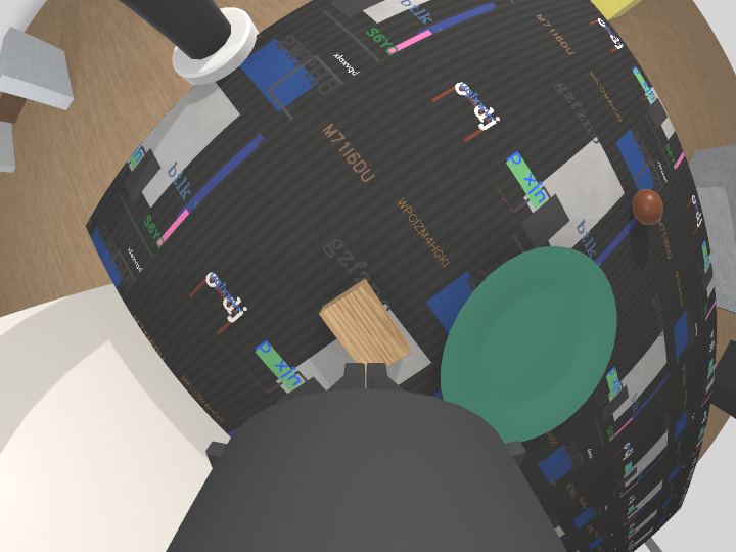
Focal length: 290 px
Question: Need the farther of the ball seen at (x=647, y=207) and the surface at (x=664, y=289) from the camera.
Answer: The surface at (x=664, y=289), it's more distant.

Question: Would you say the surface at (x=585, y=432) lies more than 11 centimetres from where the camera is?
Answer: yes

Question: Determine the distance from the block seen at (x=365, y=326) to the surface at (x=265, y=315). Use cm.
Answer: Looks like 9.3 centimetres.

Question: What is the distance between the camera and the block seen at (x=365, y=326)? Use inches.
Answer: Around 8.6 inches.

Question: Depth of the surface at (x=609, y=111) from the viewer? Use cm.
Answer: Roughly 20.8 centimetres.

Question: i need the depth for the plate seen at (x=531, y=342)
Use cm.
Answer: That's 24.4 centimetres.

